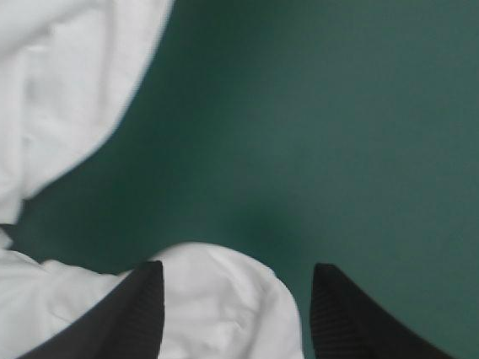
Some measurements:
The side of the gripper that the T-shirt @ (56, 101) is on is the left.
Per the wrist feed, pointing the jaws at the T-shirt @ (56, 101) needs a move up.
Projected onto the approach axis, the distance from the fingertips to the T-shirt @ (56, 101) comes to 21.2 cm.
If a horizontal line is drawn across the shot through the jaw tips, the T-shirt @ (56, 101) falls above it.
